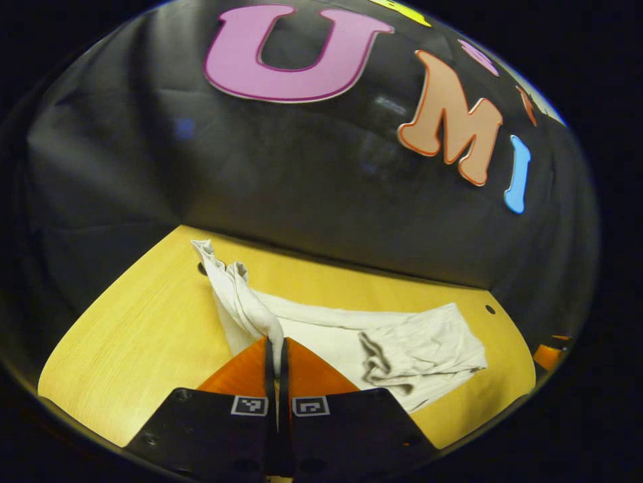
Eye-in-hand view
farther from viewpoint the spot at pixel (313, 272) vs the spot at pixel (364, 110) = spot at pixel (313, 272)
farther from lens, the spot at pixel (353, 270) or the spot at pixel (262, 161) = spot at pixel (353, 270)
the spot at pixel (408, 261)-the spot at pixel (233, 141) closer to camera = spot at pixel (233, 141)
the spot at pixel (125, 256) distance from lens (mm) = 352
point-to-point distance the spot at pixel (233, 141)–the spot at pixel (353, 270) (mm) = 406
